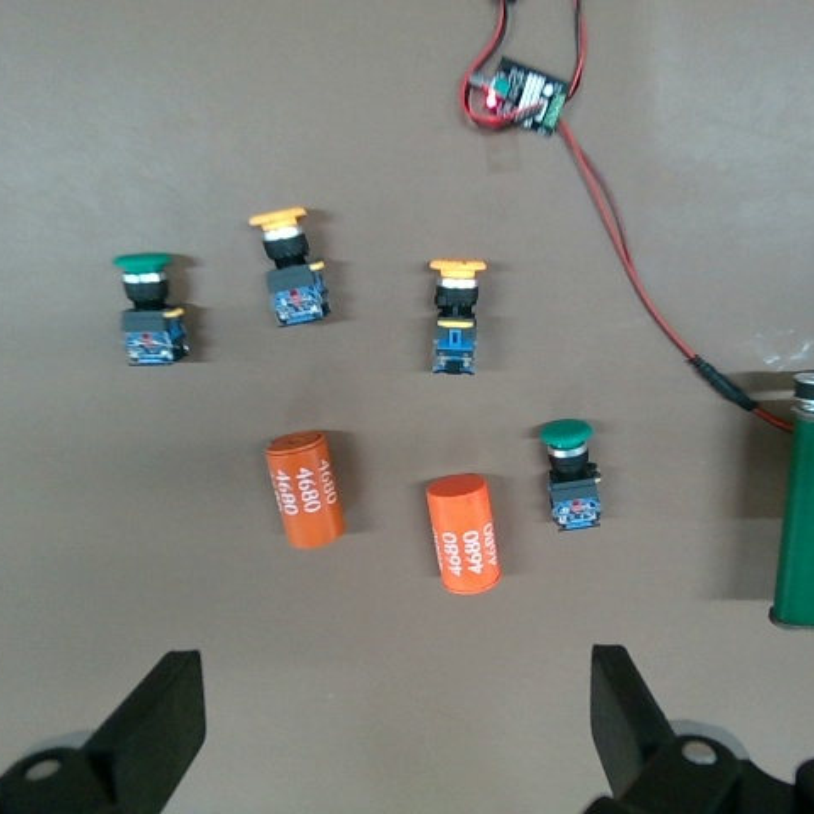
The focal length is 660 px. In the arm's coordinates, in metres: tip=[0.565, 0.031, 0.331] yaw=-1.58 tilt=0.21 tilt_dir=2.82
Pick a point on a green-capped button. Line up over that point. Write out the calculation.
Green-capped button: pixel (567, 433)
Where the gripper would land: (456, 374)
Offset right in the image ≈ 0.079 m
Offset up in the image ≈ -0.045 m
Image right, in the arm's axes = (cos(yaw), sin(yaw)) = (cos(-1.58), sin(-1.58)) = (-0.009, -1.000)
Image up, in the arm's axes = (-sin(yaw), cos(yaw)) = (1.000, -0.009)
Move = offset right × image right + offset up × image up = 0.079 × (-0.009, -1.000) + (-0.045) × (1.000, -0.009) = (-0.046, -0.079) m
New position = tip + move = (0.565, 0.031) + (-0.046, -0.079) = (0.519, -0.048) m
Distance to move = √((-0.046)² + (-0.079)²) = 0.091 m
Lined up to begin with (within 0.02 m)? 0.091 ≥ 0.02, so no
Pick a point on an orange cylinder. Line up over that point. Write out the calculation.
Orange cylinder: pixel (299, 462)
Where the gripper would land: (456, 374)
Offset right in the image ≈ -0.113 m
Offset up in the image ≈ -0.060 m
Image right, in the arm's axes = (cos(yaw), sin(yaw)) = (cos(-1.58), sin(-1.58)) = (-0.009, -1.000)
Image up, in the arm's axes = (-sin(yaw), cos(yaw)) = (1.000, -0.009)
Move = offset right × image right + offset up × image up = -0.113 × (-0.009, -1.000) + (-0.060) × (1.000, -0.009) = (-0.059, 0.114) m
New position = tip + move = (0.565, 0.031) + (-0.059, 0.114) = (0.506, 0.145) m
Distance to move = √((-0.059)² + 0.114²) = 0.128 m
Lined up to begin with (within 0.02 m)? 0.128 ≥ 0.02, so no
